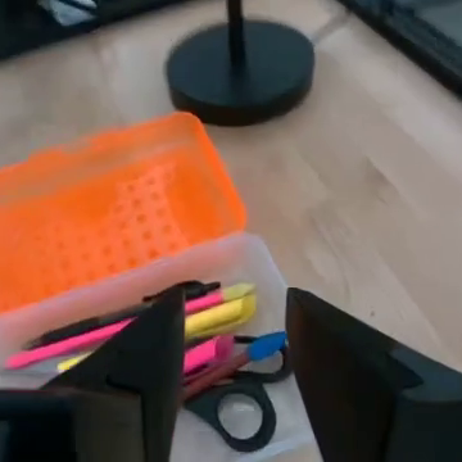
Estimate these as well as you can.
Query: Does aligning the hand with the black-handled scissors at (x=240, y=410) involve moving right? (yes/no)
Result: Yes.
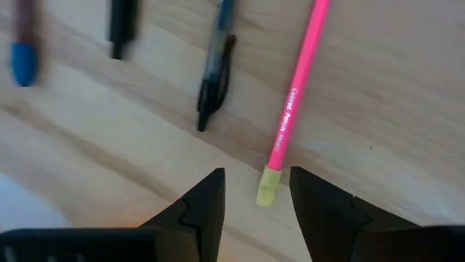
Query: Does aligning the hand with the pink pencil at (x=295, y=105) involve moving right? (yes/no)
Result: Yes.
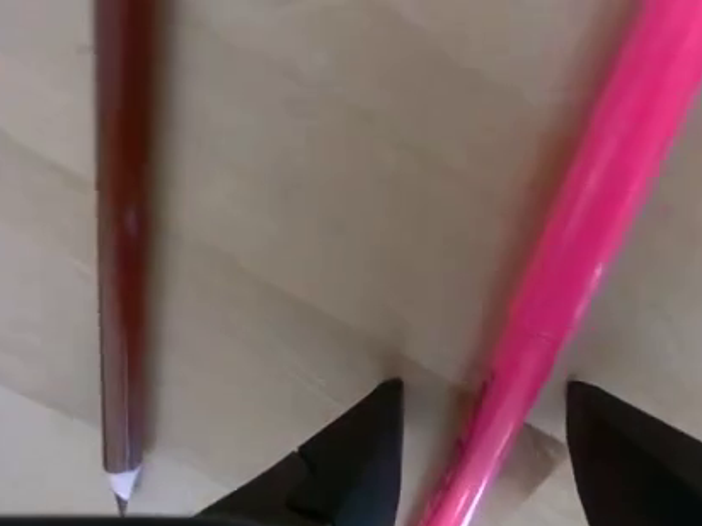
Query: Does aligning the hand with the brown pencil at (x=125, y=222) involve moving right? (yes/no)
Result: No.
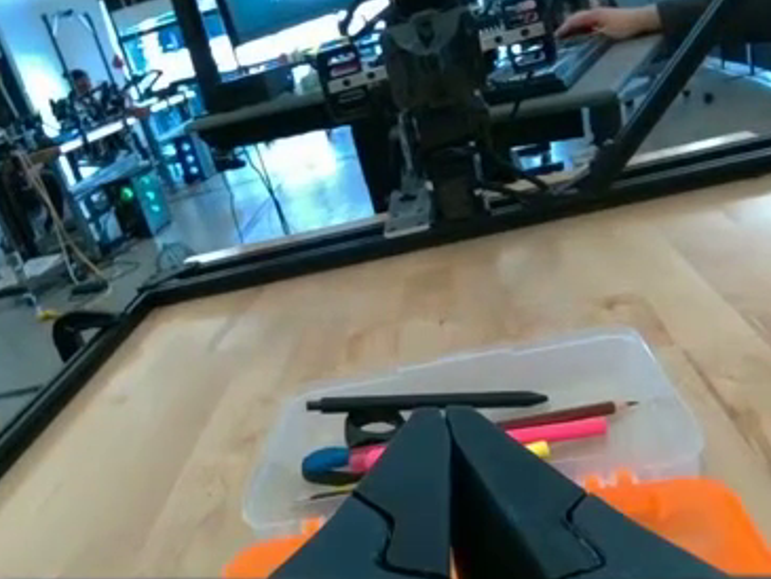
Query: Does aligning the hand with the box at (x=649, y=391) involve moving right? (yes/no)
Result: Yes.
